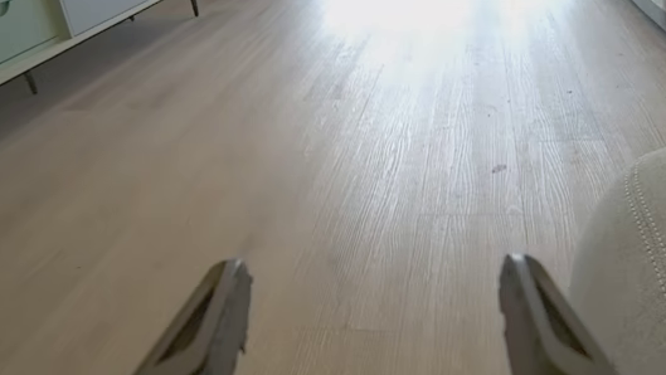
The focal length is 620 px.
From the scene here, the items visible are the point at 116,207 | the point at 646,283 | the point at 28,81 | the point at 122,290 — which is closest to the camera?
the point at 646,283

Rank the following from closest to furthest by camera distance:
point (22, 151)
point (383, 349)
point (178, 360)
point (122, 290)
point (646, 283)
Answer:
point (178, 360)
point (646, 283)
point (383, 349)
point (122, 290)
point (22, 151)

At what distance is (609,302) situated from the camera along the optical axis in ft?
1.390

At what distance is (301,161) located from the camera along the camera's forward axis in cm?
134.5

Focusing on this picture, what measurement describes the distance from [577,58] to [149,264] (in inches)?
50.08

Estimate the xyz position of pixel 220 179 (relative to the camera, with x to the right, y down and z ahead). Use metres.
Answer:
(-0.231, -0.015, 1.317)

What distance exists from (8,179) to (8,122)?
0.444m

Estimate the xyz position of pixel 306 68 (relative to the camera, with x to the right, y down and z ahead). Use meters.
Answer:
(-0.079, -0.361, 1.920)

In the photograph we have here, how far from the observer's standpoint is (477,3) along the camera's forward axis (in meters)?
2.362

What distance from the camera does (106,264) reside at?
109.0 centimetres

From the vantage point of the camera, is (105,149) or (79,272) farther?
(105,149)

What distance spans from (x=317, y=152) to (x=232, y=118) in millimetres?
354

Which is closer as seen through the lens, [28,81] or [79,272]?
[79,272]

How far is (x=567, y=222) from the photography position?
39.92 inches

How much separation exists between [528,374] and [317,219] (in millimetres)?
1035

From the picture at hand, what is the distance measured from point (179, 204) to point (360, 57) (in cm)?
91.5

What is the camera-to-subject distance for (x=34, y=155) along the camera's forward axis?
1.578 m

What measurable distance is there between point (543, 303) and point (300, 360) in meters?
0.755

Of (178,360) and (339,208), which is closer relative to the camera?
(178,360)

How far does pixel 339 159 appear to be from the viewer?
52.45 inches

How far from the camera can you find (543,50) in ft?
5.848

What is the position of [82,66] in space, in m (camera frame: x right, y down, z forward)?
(-0.892, -0.432, 2.283)

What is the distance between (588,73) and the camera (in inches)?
62.57
